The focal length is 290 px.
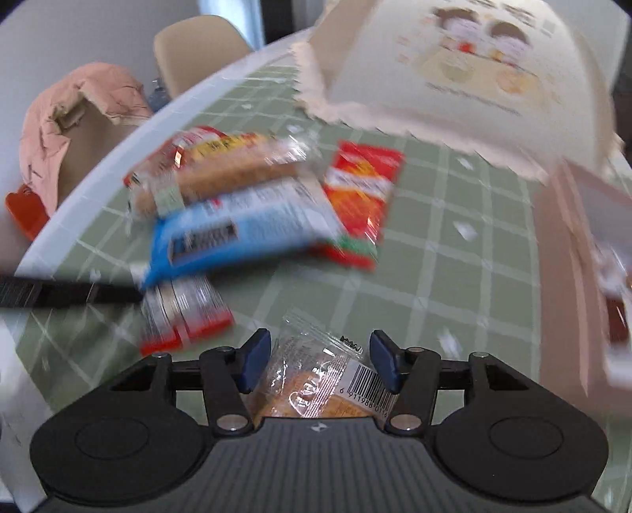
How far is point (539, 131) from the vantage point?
24.1 centimetres

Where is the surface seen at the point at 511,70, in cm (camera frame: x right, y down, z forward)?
(22.5, -22.8, 22.7)

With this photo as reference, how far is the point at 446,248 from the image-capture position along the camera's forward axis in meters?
0.209

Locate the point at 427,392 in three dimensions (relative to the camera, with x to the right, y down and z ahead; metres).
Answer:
(0.028, 0.032, 0.065)

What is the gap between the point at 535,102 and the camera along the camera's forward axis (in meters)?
0.230

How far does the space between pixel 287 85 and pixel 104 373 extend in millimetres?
441

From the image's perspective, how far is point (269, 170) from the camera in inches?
9.38

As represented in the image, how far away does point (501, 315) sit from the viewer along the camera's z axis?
0.176m

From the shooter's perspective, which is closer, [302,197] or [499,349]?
[499,349]

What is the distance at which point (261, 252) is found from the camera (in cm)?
18.6

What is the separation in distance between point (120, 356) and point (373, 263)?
7.79 inches

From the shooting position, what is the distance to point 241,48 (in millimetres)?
834

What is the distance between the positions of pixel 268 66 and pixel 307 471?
609 millimetres

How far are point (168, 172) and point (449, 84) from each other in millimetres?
314

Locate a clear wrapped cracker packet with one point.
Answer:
(316,382)

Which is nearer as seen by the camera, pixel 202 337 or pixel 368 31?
pixel 202 337

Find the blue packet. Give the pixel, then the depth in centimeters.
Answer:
(245, 233), 18.9 centimeters

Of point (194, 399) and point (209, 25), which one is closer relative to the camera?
point (194, 399)

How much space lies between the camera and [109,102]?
0.641 m
